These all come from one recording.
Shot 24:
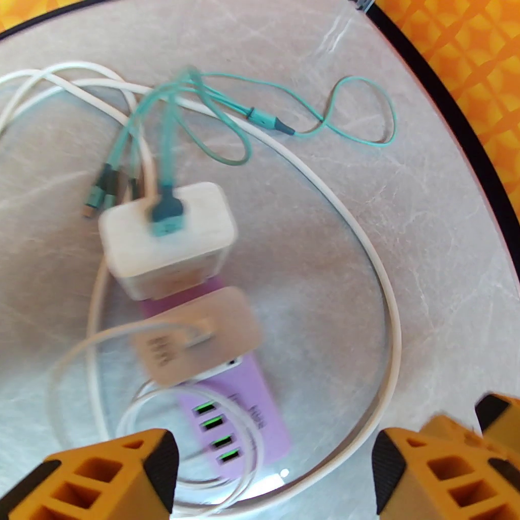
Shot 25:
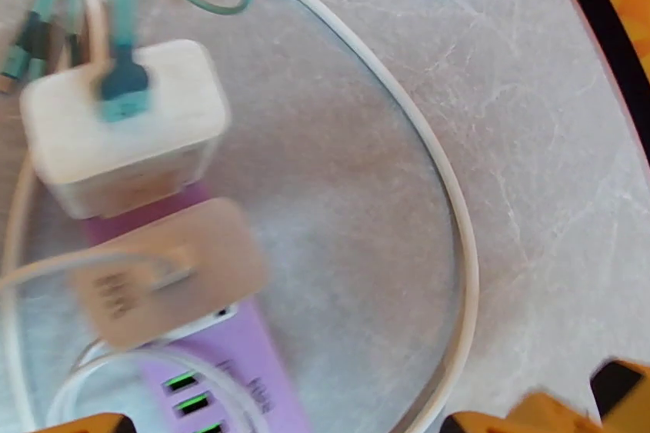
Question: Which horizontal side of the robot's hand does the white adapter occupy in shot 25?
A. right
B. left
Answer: B. left

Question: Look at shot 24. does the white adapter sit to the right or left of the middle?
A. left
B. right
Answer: A. left

